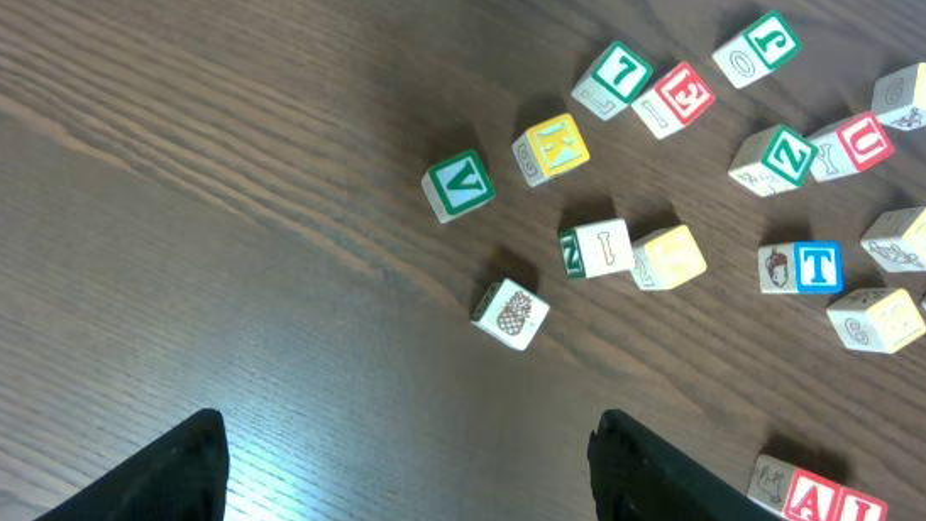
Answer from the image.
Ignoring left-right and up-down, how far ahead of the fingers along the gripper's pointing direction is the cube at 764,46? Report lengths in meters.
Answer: 0.285 meters from the fingertips.
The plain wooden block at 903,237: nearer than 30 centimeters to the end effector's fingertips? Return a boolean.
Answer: false
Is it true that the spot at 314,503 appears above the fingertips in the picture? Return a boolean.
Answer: False.
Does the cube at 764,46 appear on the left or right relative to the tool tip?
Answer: Right for the cube at 764,46.
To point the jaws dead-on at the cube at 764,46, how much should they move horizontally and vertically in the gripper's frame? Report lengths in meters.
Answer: You'd move 0.220 meters right and 0.036 meters up.
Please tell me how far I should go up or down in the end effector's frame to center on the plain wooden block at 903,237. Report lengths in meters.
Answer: Go 0.069 meters down.
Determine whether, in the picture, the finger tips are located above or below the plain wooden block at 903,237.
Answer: In the picture, the finger tips are below the plain wooden block at 903,237.
